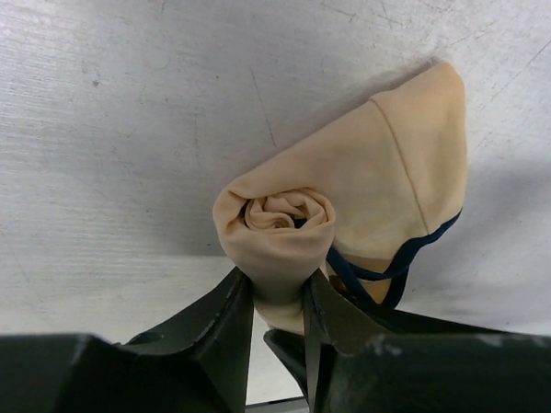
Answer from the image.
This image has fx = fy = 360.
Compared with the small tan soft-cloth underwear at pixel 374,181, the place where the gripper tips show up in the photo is lower.
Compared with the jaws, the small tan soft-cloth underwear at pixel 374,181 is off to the right.
